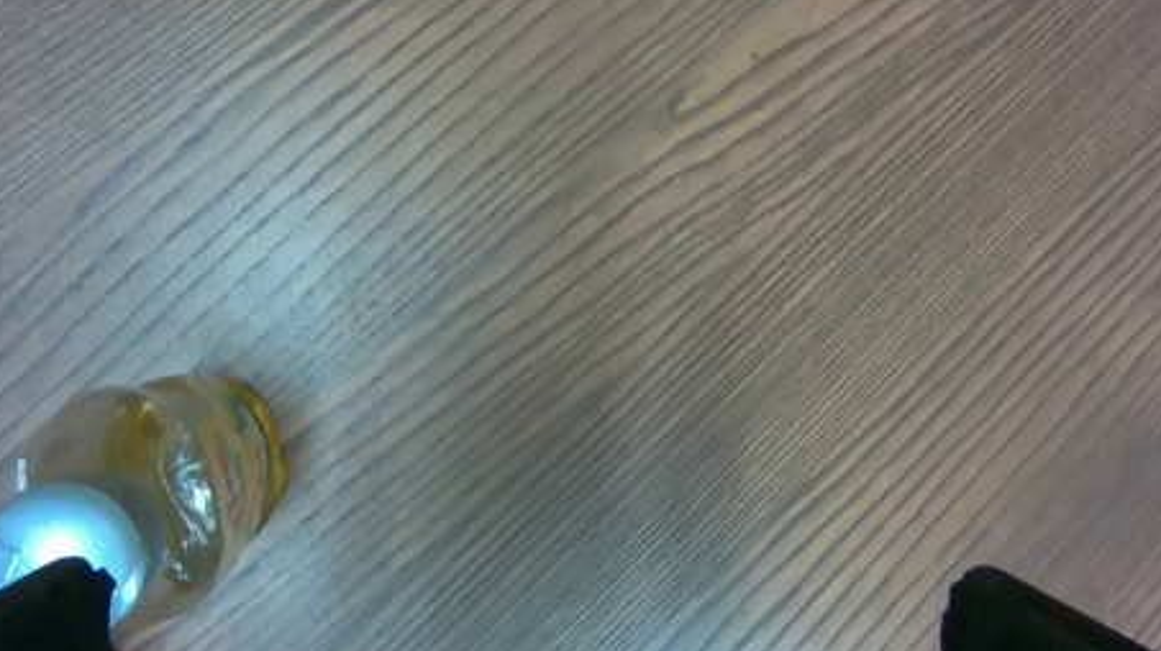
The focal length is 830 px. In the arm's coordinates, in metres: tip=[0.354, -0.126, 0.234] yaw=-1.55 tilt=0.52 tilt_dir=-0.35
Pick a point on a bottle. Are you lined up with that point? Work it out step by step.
Bottle: pixel (149, 472)
Where the gripper would land: (425, 420)
Offset right in the picture: about -0.070 m
Offset up in the picture: about 0.000 m
Picture right, in the arm's axes = (cos(yaw), sin(yaw)) = (cos(-1.55), sin(-1.55)) = (0.021, -1.000)
Picture up, in the arm's axes = (-sin(yaw), cos(yaw)) = (1.000, 0.021)
Move = offset right * picture right + offset up * picture up = -0.070 * (0.021, -1.000) + 0.000 * (1.000, 0.021) = (-0.001, 0.070) m
Target = tip + move = (0.354, -0.126) + (-0.001, 0.070) = (0.353, -0.056) m
Distance to move = sqrt((-0.001)^2 + 0.070^2) = 0.070 m
Lined up (within 0.02 m)? 0.070 >= 0.02, so no
